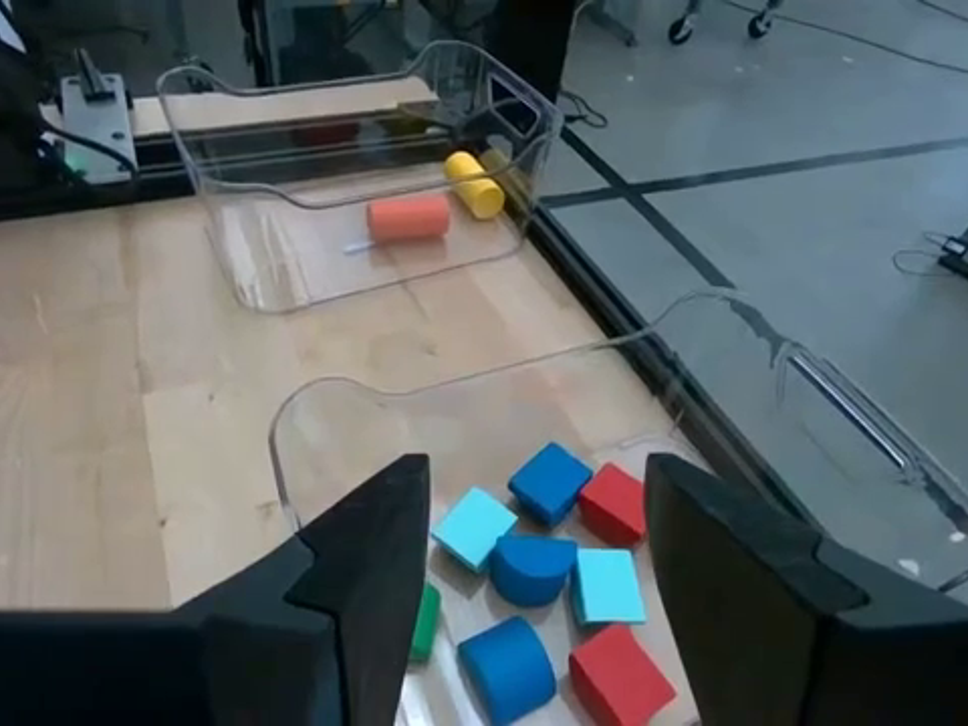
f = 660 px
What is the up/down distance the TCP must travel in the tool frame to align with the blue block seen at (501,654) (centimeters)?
15.8 centimetres down
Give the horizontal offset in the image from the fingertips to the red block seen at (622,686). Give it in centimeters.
5.1 centimetres to the right
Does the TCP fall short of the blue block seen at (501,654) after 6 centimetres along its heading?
Yes
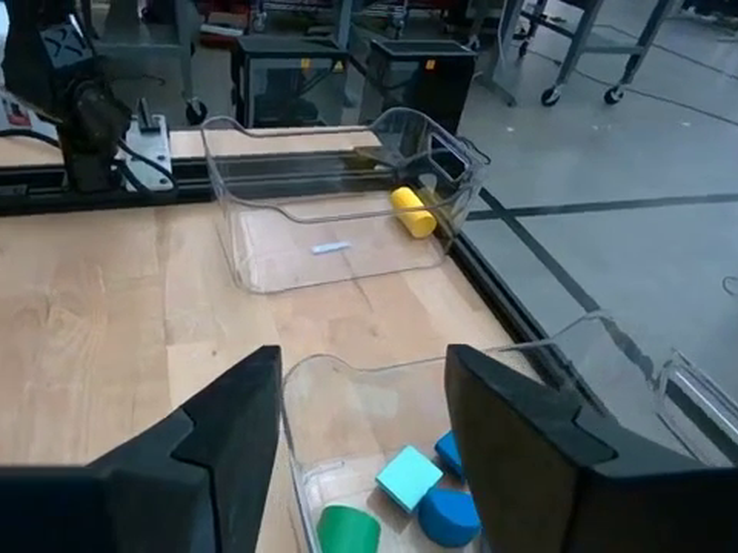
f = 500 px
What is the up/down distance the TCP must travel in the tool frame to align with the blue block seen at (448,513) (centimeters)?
17.6 centimetres down
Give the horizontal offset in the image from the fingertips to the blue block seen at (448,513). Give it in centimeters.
6.7 centimetres to the right
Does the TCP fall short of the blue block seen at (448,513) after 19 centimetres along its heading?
No
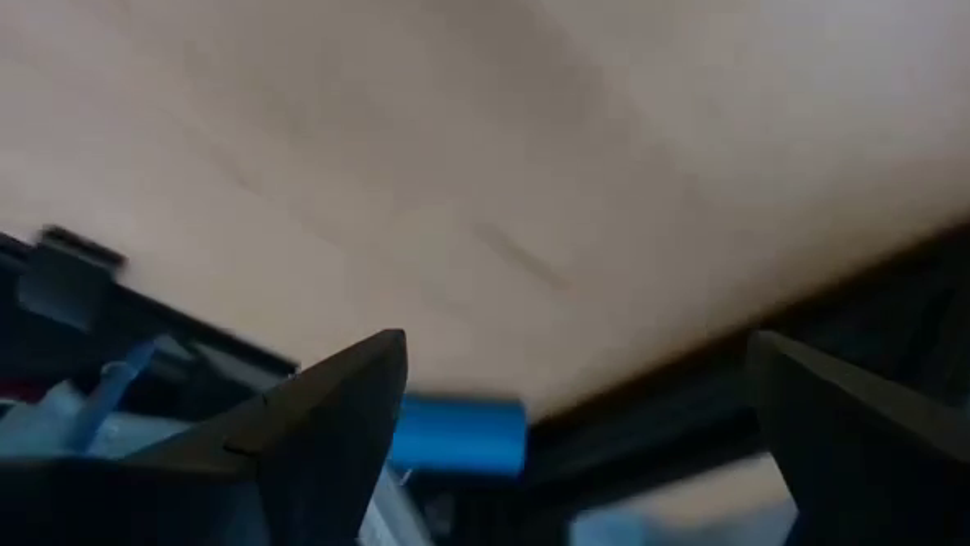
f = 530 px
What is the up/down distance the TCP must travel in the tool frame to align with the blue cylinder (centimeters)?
11.2 centimetres down
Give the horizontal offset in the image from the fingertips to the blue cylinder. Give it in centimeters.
4.3 centimetres to the left
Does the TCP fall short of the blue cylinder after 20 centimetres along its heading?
No
